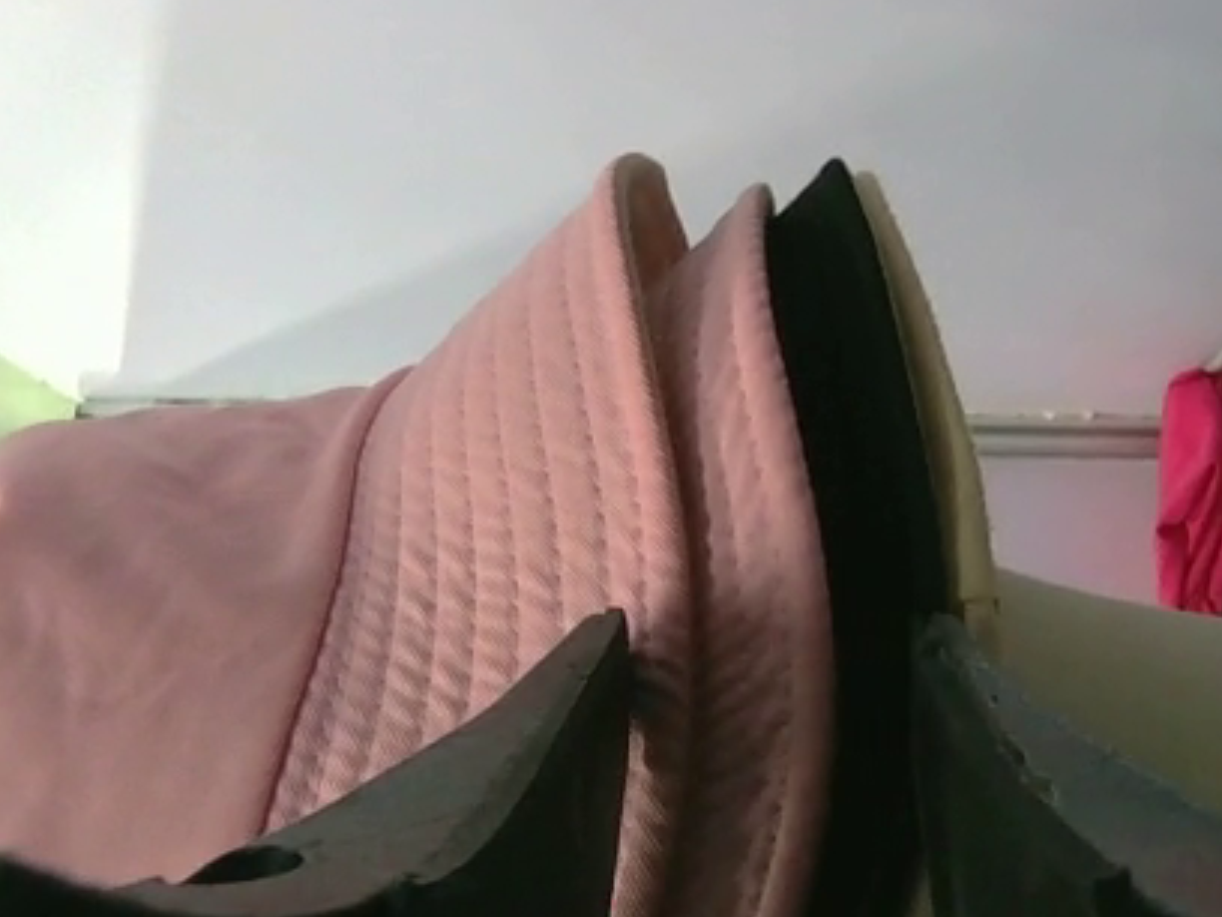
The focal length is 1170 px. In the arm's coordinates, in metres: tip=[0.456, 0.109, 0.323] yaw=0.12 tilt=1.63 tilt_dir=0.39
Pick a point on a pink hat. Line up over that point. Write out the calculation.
Pink hat: pixel (196, 621)
Going straight down, the gripper lands: right of the image
Error right in the image ≈ 0.007 m, ignoring height (the point only appears left of the landing spot because of the viewpoint)
Error up in the image ≈ 0.026 m
Image right, in the arm's axes = (cos(yaw), sin(yaw)) = (cos(0.12), sin(0.12)) = (0.993, 0.120)
Image up, in the arm's axes = (-sin(yaw), cos(yaw)) = (-0.120, 0.993)
Move = error right * image right + error up * image up = 0.007 * (0.993, 0.120) + 0.026 * (-0.120, 0.993) = (0.004, 0.027) m
New position = tip + move = (0.456, 0.109) + (0.004, 0.027) = (0.460, 0.136) m
Distance to move = sqrt(0.004^2 + 0.027^2) = 0.027 m
Lined up already (within 0.02 m)? 0.027 >= 0.02, so no
